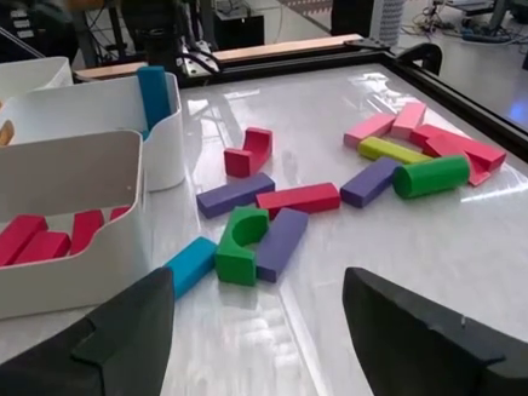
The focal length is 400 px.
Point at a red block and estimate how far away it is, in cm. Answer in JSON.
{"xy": [313, 199], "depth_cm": 36.2}
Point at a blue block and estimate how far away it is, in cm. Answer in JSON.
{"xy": [191, 264], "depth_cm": 31.0}
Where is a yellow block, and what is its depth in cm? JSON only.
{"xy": [374, 147], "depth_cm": 42.7}
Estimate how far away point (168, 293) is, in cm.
9.3
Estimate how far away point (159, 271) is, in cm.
10.2
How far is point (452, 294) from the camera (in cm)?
28.4
